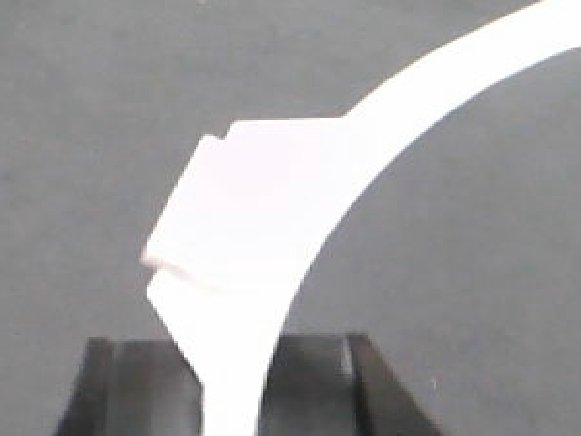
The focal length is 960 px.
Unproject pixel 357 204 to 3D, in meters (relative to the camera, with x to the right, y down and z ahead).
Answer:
(0.044, -0.009, 0.640)

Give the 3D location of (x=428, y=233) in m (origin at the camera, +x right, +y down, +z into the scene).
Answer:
(0.095, 0.010, 0.676)

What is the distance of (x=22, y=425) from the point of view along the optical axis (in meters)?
0.511

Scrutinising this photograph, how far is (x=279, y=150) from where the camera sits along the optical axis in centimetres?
13.1

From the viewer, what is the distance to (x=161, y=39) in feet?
2.748

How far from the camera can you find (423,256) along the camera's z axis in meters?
0.665

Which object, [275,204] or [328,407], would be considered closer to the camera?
[328,407]

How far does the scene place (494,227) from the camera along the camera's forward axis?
26.88 inches

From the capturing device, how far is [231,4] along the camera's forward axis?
2.955 ft

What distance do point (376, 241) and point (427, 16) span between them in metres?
0.357

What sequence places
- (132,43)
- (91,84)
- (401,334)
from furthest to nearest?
(132,43)
(91,84)
(401,334)

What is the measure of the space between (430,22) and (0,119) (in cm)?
43.6

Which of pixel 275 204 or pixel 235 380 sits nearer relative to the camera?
pixel 235 380

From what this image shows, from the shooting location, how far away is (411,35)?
2.987ft

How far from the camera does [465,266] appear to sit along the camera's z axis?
668 millimetres

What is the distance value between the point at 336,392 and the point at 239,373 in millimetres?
10

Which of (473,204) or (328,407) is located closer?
(328,407)

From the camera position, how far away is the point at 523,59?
0.410ft

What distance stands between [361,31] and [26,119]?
0.341 m

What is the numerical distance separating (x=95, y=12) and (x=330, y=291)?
0.388 m

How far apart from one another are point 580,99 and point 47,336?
411 mm

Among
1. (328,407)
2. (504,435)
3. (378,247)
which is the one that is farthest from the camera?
(378,247)

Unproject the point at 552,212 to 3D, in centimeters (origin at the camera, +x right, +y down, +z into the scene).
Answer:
(17.8, -0.5, 67.1)
